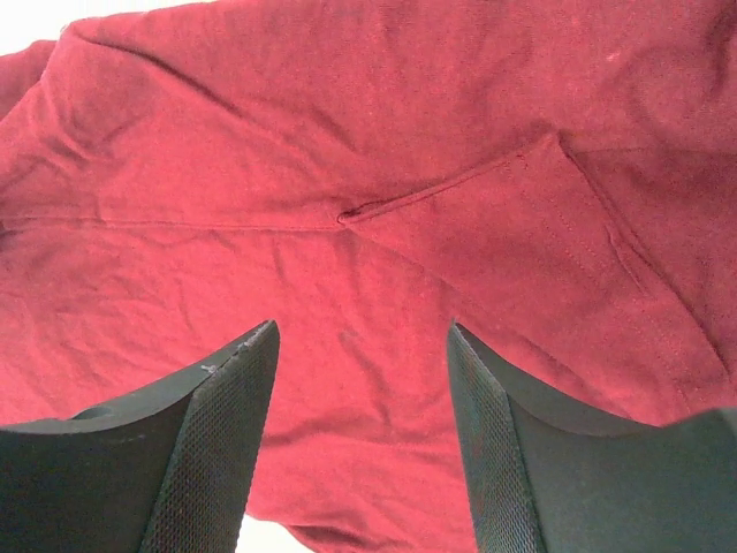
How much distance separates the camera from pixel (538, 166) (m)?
0.192 m

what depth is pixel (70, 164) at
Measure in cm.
27.5 cm

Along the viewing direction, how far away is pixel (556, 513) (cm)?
6.1 cm

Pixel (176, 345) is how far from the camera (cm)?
29.8 cm

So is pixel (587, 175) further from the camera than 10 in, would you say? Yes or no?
No

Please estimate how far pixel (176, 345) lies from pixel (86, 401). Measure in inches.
4.8 in

